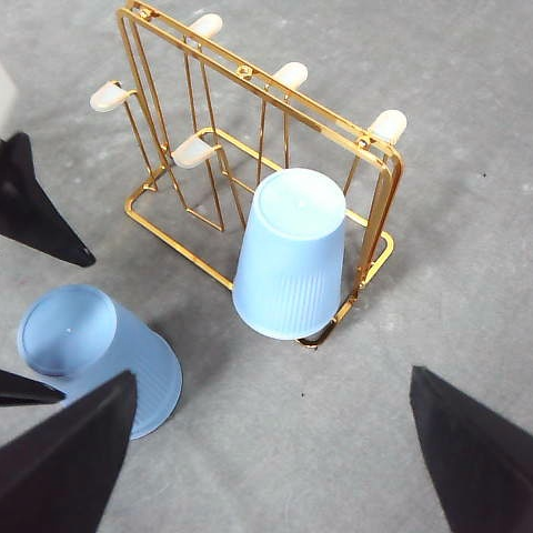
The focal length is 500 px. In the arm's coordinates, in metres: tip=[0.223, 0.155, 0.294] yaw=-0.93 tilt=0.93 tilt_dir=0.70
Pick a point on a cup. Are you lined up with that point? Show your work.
Cup: pixel (80, 338)
Going straight down, the gripper lands at: (300, 511)
Offset right in the picture ≈ -0.111 m
Offset up in the picture ≈ 0.067 m
Picture right, in the arm's axes = (cos(yaw), sin(yaw)) = (cos(-0.93), sin(-0.93)) = (0.598, -0.802)
Picture up, in the arm's axes = (-sin(yaw), cos(yaw)) = (0.802, 0.598)
Move = offset right × picture right + offset up × picture up = -0.111 × (0.598, -0.802) + 0.067 × (0.802, 0.598) = (-0.013, 0.129) m
New position = tip + move = (0.223, 0.155) + (-0.013, 0.129) = (0.210, 0.284) m
Length of the move = √((-0.013)² + 0.129²) = 0.130 m
Lined up (within 0.02 m)? 0.130 ≥ 0.02, so no
